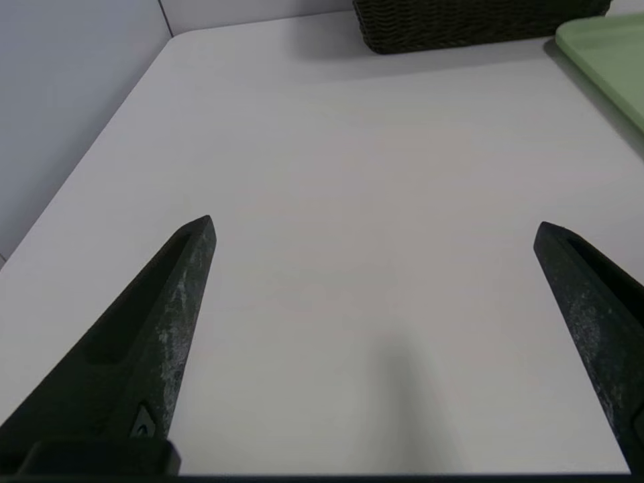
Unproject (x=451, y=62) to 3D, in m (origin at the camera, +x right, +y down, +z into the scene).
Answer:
(0.125, -0.172, 0.409)

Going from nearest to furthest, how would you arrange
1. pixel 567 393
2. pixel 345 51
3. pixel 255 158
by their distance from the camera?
pixel 567 393
pixel 255 158
pixel 345 51

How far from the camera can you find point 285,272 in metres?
0.24

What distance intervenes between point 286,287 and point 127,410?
0.544 feet

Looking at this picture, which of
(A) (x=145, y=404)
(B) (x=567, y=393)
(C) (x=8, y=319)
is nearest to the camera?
(A) (x=145, y=404)

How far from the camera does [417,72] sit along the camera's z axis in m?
0.40

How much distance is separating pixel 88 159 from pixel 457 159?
0.30 meters

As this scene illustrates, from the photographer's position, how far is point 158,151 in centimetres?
36.3

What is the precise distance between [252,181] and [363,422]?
19.1 cm

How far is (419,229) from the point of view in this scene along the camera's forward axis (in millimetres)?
251

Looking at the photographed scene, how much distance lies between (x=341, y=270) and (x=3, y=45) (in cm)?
29.8

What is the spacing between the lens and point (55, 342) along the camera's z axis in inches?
9.14

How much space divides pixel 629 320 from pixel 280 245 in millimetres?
198

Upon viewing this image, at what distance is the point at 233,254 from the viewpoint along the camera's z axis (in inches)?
10.25

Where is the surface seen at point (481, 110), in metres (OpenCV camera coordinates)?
(0.127, -0.104, 0.337)

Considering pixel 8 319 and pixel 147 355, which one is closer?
pixel 147 355

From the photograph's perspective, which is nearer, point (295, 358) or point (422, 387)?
point (422, 387)

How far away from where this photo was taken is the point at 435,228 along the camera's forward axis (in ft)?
0.82

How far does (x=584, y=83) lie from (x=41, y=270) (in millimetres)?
425

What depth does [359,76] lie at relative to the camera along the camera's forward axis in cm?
41.2

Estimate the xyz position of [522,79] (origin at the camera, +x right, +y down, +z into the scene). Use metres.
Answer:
(0.174, -0.140, 0.365)

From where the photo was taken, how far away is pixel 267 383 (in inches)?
7.71

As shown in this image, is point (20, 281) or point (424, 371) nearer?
point (424, 371)
